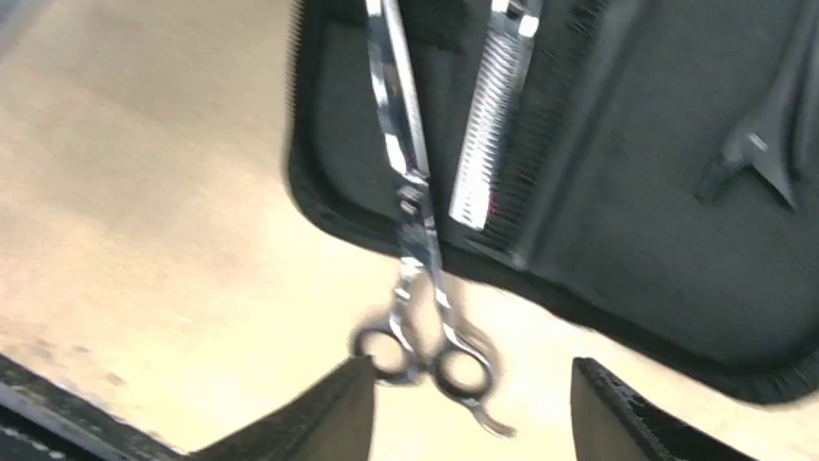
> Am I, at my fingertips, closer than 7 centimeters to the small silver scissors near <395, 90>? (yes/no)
No.
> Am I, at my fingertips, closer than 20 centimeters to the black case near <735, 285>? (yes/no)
Yes.
